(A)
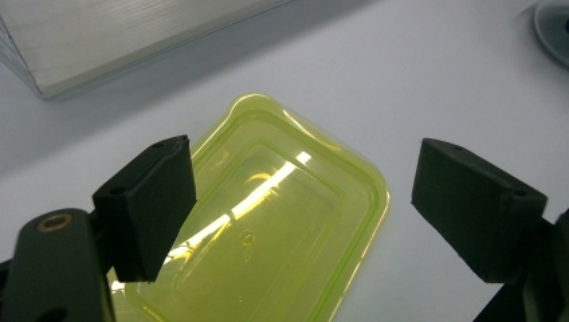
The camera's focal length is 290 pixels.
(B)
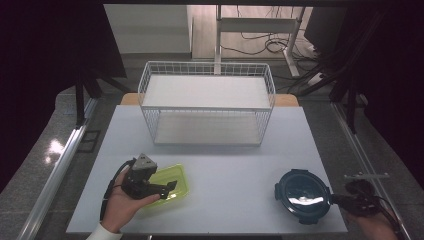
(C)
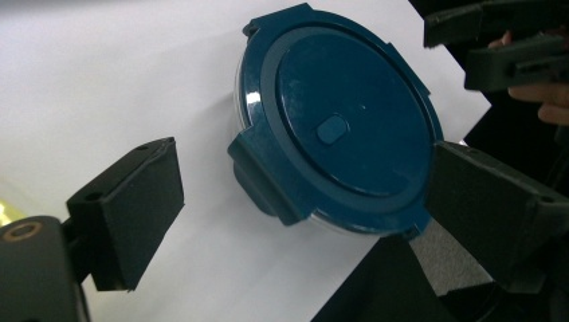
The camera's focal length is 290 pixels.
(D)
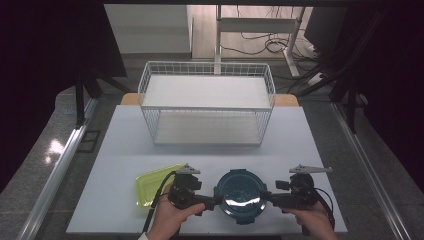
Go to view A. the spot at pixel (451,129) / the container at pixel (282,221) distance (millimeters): 173
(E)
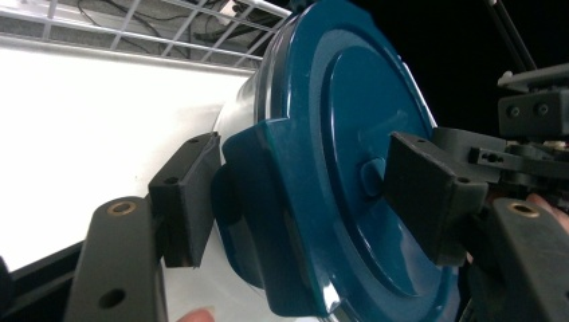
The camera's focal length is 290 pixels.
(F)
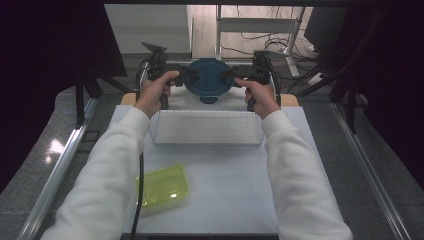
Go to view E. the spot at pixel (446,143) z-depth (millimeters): 149
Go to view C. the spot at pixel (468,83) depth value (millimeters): 164
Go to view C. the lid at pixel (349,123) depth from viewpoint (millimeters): 167
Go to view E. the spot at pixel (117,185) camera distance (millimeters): 120
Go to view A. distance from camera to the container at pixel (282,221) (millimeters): 200
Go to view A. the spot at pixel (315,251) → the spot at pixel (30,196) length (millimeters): 191
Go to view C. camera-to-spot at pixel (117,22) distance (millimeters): 204
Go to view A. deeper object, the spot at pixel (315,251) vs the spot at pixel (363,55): spot at pixel (363,55)
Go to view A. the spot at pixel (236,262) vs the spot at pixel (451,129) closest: spot at pixel (236,262)
